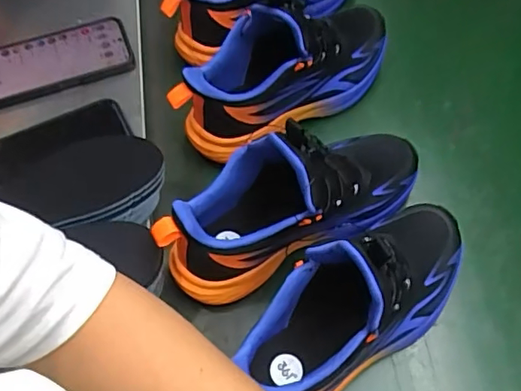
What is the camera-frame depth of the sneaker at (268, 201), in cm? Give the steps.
Edge pixels: (170, 274), (409, 142)
Actual span across the view ≈ 24.2 cm
Apparent span = √((409 − 170)² + (274 − 142)²) = 273 px
Focal length ≈ 540 px
Depth = focal length × actual span / apparent span = 540 × 24.2 / 273 = 47.9 cm
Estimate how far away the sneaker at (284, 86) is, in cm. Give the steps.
Edge pixels: (173, 108), (383, 16)
Actual span across the view ≈ 23.6 cm
Apparent span = √((383 − 173)² + (108 − 16)²) = 229 px
Depth = focal length × actual span / apparent span = 540 × 23.6 / 229 = 55.7 cm
